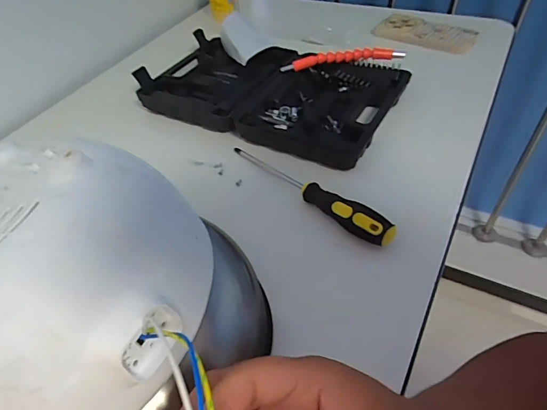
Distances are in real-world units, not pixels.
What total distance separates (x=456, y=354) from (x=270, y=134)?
1.062 metres

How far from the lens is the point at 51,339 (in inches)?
7.62

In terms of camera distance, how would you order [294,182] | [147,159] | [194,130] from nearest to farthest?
[294,182] < [147,159] < [194,130]

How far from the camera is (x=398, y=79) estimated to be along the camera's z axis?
57.6 cm

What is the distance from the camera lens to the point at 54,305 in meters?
0.196

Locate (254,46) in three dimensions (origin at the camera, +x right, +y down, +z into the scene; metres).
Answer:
(-0.034, -0.270, 0.685)

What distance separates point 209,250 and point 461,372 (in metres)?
0.203

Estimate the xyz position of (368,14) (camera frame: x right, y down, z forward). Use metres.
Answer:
(0.200, -0.407, 0.875)

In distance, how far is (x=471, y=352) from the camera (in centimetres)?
124.2

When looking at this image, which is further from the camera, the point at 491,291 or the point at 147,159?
the point at 491,291

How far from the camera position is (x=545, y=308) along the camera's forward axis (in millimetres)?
1248

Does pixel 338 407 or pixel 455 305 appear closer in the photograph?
pixel 338 407

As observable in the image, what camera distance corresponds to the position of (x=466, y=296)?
4.142 feet

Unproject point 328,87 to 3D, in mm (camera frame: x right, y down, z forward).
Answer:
(79, -170, 592)

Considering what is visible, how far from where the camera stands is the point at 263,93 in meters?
0.578

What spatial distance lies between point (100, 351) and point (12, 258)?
67 mm

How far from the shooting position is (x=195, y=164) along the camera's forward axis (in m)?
0.497

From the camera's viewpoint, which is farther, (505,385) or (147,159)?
(147,159)

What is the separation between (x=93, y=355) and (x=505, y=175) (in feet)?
3.809

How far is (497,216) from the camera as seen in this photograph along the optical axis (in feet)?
4.029

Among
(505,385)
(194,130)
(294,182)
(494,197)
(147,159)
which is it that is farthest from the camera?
(494,197)

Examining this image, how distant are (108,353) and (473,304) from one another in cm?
127.6

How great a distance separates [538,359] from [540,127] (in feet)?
2.818
